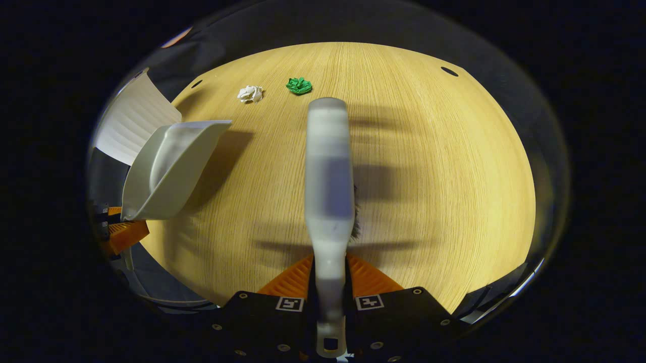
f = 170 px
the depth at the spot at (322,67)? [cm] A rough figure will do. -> 24 cm.
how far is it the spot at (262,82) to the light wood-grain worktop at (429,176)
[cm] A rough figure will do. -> 35 cm.
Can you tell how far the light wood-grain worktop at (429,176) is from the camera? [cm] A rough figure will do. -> 16 cm.
